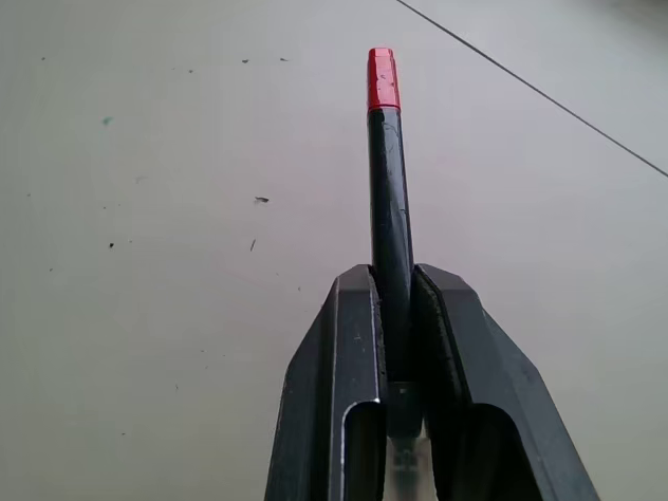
What's the spatial distance between the surface at (518, 62) and the surface at (429, 282)?
1: 229 mm 2: 979 mm 3: 474 mm 4: 2024 mm
=> 1
distance from camera to the surface at (429, 282)?
1: 49 mm 2: 80 mm 3: 217 mm 4: 132 mm
=> 2
Which is the more faraway one, the surface at (403, 326) or the surface at (234, 236)?
1: the surface at (234, 236) 2: the surface at (403, 326)
=> 1
How far does the surface at (464, 390) lie from the point of view of this shot?
1: 13 mm 2: 28 mm 3: 60 mm
=> 3
